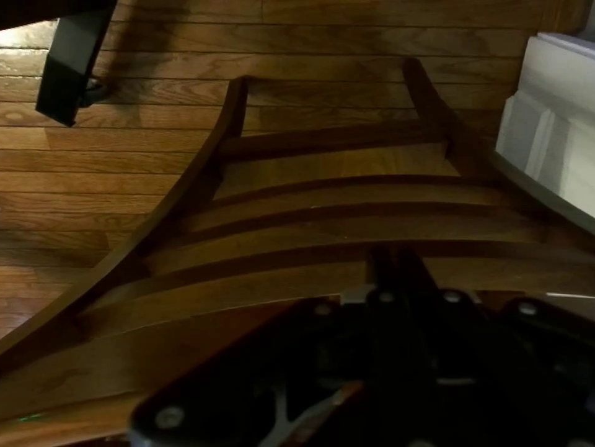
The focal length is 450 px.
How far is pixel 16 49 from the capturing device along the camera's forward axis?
1023 millimetres

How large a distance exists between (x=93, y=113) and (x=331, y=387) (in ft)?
3.692

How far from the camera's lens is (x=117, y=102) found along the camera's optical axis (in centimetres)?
107.5

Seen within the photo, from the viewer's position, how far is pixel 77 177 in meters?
1.176

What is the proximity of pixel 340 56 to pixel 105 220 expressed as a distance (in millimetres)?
745

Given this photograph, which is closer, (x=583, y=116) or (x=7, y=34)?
(x=583, y=116)

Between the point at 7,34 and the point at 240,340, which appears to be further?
the point at 7,34

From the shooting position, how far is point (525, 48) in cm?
99.4

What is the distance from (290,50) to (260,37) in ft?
0.233

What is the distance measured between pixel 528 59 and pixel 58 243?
1.270 metres

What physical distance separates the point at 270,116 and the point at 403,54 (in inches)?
13.13

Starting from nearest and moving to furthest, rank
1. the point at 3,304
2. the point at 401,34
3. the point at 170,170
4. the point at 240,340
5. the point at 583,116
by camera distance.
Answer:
the point at 240,340 → the point at 583,116 → the point at 401,34 → the point at 170,170 → the point at 3,304

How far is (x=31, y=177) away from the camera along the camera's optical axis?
1178mm

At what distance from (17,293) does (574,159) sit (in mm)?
1477

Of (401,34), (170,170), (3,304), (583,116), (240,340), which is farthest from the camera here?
(3,304)

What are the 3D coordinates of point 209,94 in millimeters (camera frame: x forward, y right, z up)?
(1063, -203, 298)

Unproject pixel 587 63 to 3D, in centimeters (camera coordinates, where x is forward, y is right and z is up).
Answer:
(76.6, 49.6, 27.5)

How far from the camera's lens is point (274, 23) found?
0.987 m

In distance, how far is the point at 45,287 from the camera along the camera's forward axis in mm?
1361

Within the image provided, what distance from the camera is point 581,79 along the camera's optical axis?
2.560ft

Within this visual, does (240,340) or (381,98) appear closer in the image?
(240,340)

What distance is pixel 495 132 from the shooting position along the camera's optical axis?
109.5 centimetres

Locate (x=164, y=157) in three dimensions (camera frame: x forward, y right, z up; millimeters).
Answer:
(1142, -329, 164)
